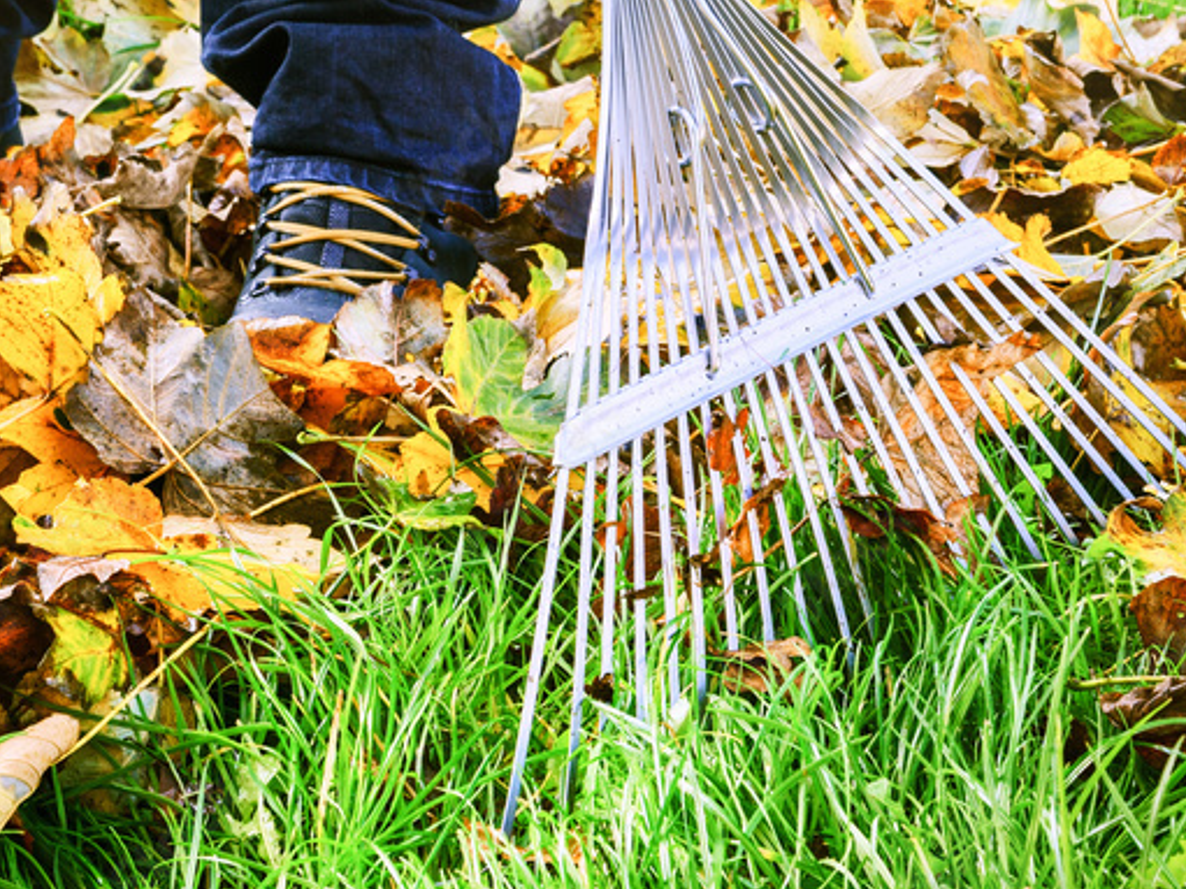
What's the distance to the rake head seen at column 771, row 323 from the camera position?
[A] 225 inches
[B] 125 inches
[C] 69 inches
[D] 38 inches
Answer: D
The brown leaf seen at column 184, row 409: how wide?
[A] 16 inches
[B] 5 inches
[C] 9 inches
[D] 29 inches
Answer: B
Checking: how far is the rake head seen at column 771, row 323 from the brown leaf seen at column 184, row 409?
[A] 7 inches
[B] 23 inches
[C] 12 inches
[D] 3 inches
Answer: C
